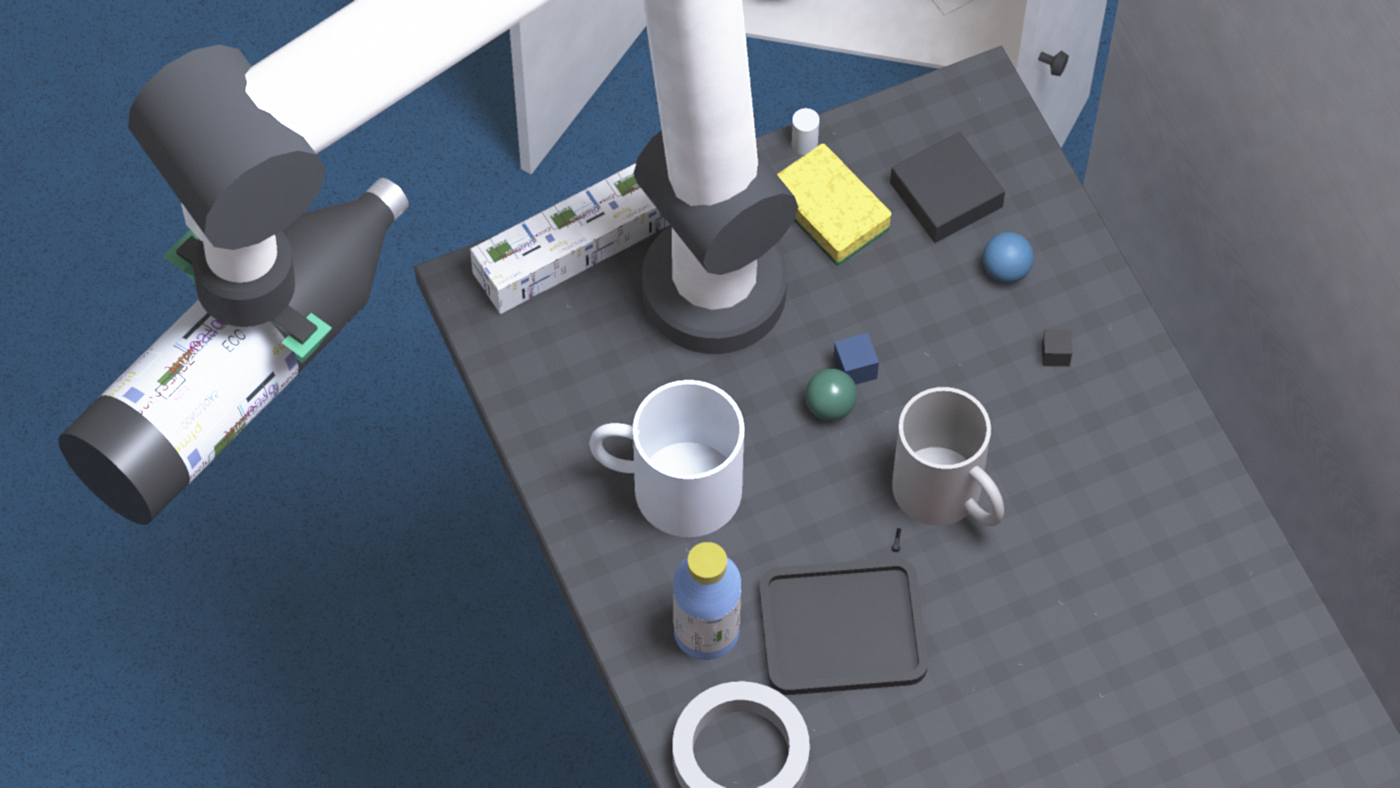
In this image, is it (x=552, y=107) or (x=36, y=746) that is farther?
(x=552, y=107)

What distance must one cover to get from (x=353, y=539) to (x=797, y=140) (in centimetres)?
103.8

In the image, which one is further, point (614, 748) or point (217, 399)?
point (614, 748)

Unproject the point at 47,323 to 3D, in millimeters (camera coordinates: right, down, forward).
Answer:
(-741, -80, 3941)

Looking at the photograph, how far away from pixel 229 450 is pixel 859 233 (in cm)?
117.5

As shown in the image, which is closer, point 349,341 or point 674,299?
point 674,299

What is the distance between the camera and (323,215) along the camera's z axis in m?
2.517

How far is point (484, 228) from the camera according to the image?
13.128 feet

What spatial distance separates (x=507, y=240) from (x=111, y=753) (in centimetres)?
105.9

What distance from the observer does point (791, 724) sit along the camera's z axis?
8.882 ft

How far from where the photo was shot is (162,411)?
2.422m

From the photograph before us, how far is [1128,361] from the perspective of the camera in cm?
288.7

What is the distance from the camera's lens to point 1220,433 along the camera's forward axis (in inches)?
112.43

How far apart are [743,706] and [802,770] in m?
0.076

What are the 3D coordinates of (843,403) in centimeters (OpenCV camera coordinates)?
(11.7, 0.8, 282.9)

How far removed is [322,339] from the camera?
8.034 ft

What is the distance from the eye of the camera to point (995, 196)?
2931 mm
